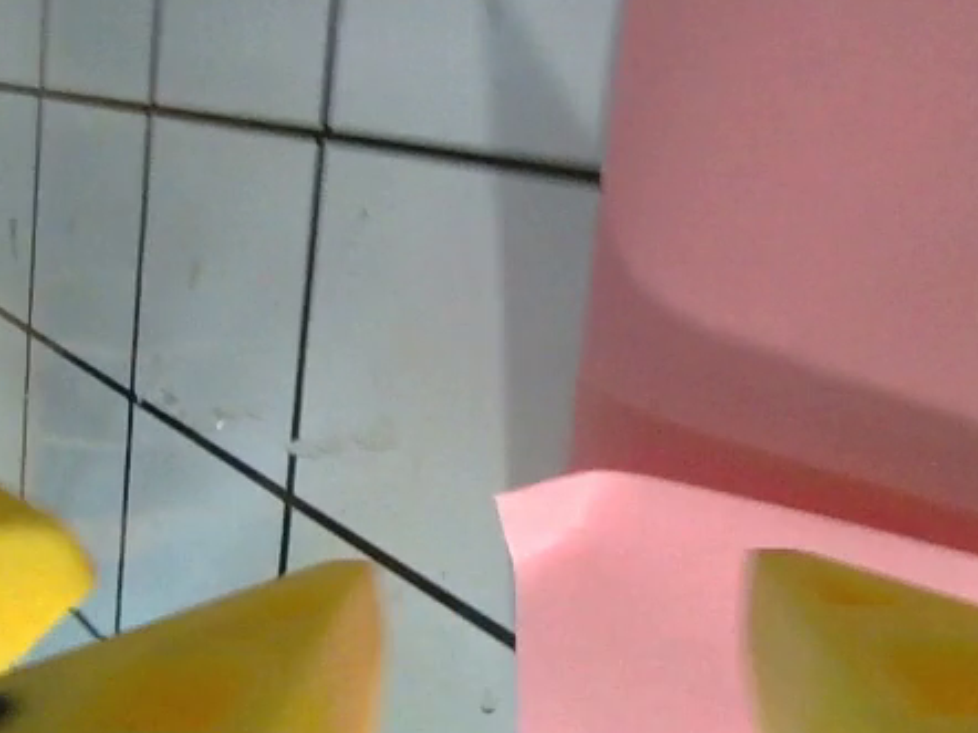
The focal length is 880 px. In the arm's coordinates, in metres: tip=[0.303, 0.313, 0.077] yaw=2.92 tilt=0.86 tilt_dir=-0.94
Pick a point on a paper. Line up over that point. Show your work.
Paper: at (917, 140)
Spot straight below the gripper: (820, 504)
Offset right in the picture: about 0.018 m
Offset up in the picture: about 0.056 m
Picture right, in the arm's axes = (cos(yaw), sin(yaw)) = (cos(2.92), sin(2.92)) = (-0.976, 0.220)
Picture up, in the arm's axes = (-sin(yaw), cos(yaw)) = (-0.220, -0.976)
Move = offset right * picture right + offset up * picture up = 0.018 * (-0.976, 0.220) + 0.056 * (-0.220, -0.976) = (-0.030, -0.051) m
New position = tip + move = (0.303, 0.313) + (-0.030, -0.051) = (0.273, 0.262) m
Distance to move = sqrt((-0.030)^2 + (-0.051)^2) = 0.059 m
Already lined up (within 0.02 m)? 0.059 >= 0.02, so no
